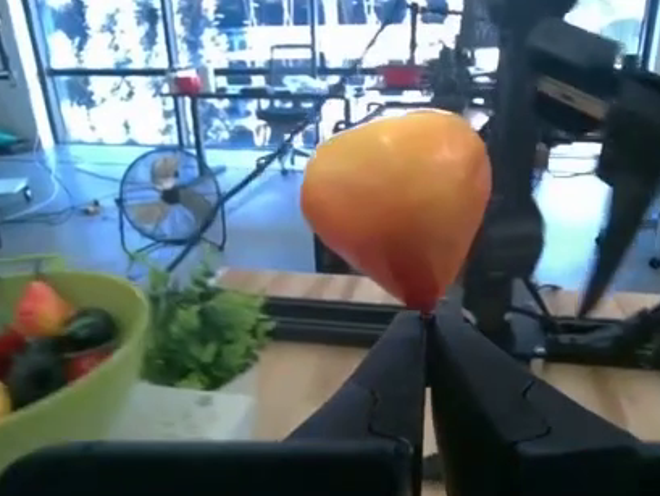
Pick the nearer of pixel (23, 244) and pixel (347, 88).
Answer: Pixel (23, 244)
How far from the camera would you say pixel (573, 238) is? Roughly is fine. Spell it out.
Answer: Three hundred ten centimetres
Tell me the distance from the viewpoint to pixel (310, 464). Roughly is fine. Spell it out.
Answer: Three centimetres
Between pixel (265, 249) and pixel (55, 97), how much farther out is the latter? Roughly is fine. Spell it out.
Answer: One hundred eighty-five centimetres
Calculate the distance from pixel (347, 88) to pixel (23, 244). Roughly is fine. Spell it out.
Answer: Two hundred sixty centimetres
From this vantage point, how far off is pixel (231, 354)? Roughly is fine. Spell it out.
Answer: Forty-two centimetres
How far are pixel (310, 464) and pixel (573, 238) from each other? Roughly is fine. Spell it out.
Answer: Three hundred forty-two centimetres
